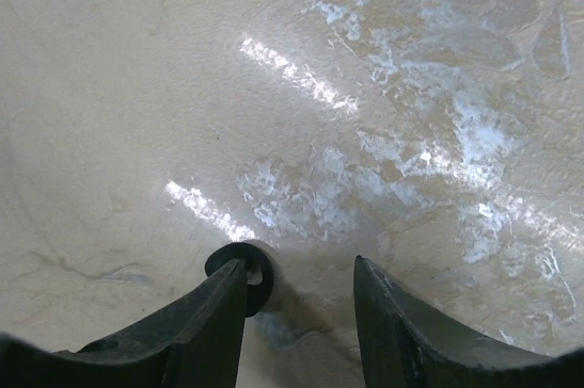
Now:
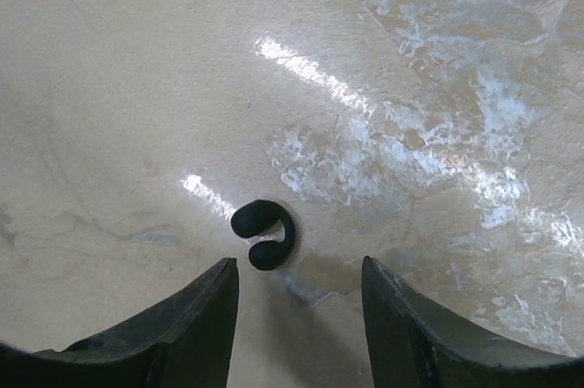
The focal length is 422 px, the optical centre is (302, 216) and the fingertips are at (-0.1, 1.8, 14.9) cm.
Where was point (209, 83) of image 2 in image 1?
[176, 114]
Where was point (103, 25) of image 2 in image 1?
[61, 53]
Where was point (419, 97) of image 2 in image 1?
[394, 126]
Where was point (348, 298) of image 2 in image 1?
[329, 337]
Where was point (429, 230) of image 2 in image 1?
[410, 265]
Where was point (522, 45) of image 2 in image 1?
[499, 71]
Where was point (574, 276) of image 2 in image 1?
[560, 310]
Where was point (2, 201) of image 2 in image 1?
out of view
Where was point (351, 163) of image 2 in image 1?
[327, 197]
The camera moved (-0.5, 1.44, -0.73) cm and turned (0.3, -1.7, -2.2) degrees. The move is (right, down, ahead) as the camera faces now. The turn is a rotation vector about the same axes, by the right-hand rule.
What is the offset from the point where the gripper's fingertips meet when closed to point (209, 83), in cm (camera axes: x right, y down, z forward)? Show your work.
In image 1: (176, 114)
Lens distortion: small
Without the rotation = (176, 114) rotated by (-0.3, 1.7, 2.2) degrees = (194, 113)
Parallax in y = 113 - 83 = 30 px
Pixels from centre = 113 - 216 = -103 px
Depth = (focal length * move down - pixels from centre * move ahead) / parallax = (422 * 1.44 - (-103) * (-0.73)) / 30 = (607.68 - 75.19) / 30 = 532.49 / 30 = 17.7 cm
Right of the camera = (x - centre x) * depth / focal length = (209 - 302) * 17.7 / 422 = -3.9 cm
Down from the camera = (y - centre y) * depth / focal length = (83 - 216) * 17.7 / 422 = -5.6 cm
From the fingertips = (right, down, depth) - fingertips = (-3.9, -5.6, 17.7) - (-0.1, 1.8, 14.9) = (-3.8, -7.4, 2.8) cm
Is that point where the fingertips would close? no
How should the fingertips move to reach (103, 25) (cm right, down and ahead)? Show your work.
In image 1: (61, 53)
Lens distortion: small
Without the rotation = (61, 53) rotated by (-0.3, 1.7, 2.2) degrees = (84, 49)
Parallax in y = 49 - 25 = 24 px
Pixels from centre = 49 - 216 = -167 px
Depth = (focal length * move down - pixels from centre * move ahead) / parallax = (422 * 1.44 - (-167) * (-0.73)) / 24 = (607.68 - 121.91) / 24 = 485.77 / 24 = 20.2 cm
Right of the camera ~ -9.7 cm
Down from the camera ~ -9.3 cm
From the fingertips = (right, down, depth) - fingertips = (-9.7, -9.3, 20.2) - (-0.1, 1.8, 14.9) = (-9.6, -11.1, 5.3) cm
Is that point where the fingertips would close? no
